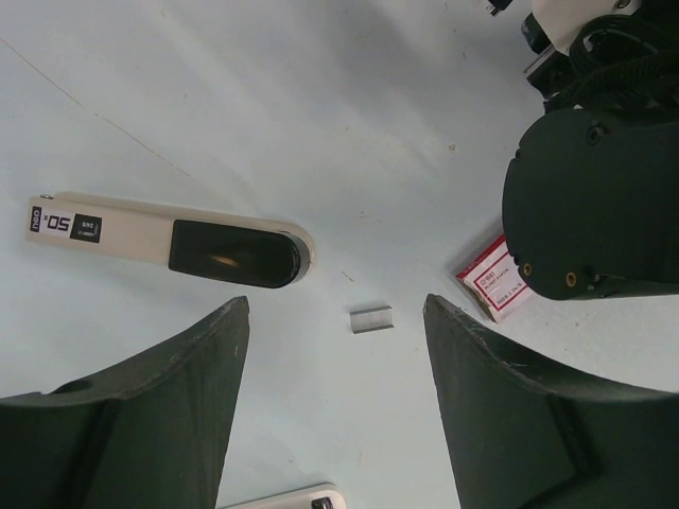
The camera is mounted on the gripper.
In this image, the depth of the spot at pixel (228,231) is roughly 7.8 in.
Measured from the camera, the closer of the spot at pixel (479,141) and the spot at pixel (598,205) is the spot at pixel (598,205).
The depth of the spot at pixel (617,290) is 4.2 in.
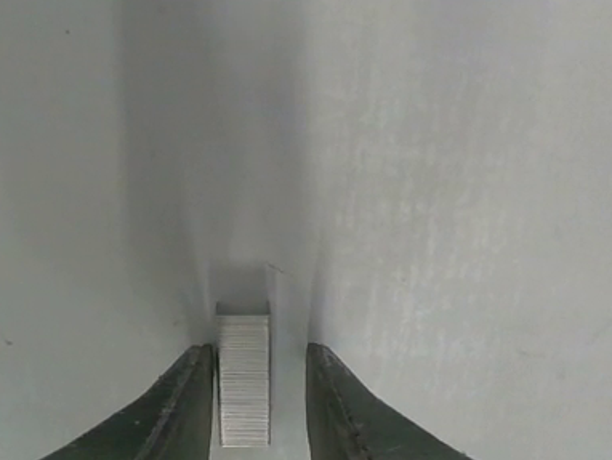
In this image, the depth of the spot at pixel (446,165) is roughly 5.6 in.
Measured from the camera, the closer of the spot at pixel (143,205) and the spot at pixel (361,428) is the spot at pixel (361,428).
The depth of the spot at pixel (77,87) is 5.0 in.
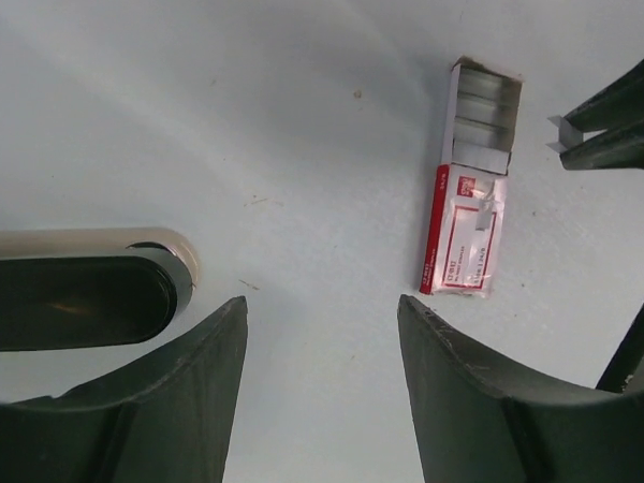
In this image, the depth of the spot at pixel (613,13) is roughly 9.7 in.
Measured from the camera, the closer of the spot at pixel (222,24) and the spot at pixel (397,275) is the spot at pixel (222,24).
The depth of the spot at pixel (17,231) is 6.6 in.
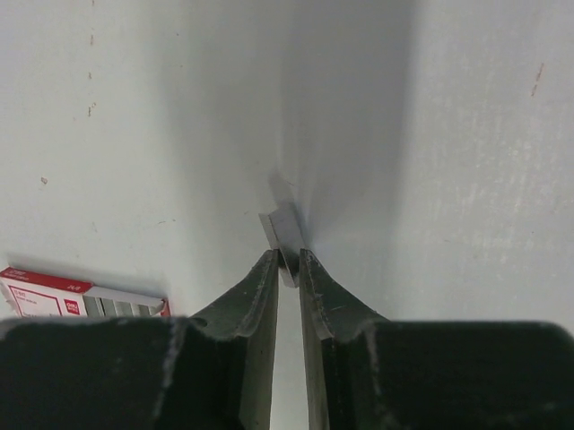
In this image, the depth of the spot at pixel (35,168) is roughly 7.4 in.
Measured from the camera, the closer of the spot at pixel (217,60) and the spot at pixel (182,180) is the spot at pixel (217,60).
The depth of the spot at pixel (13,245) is 8.7 in.
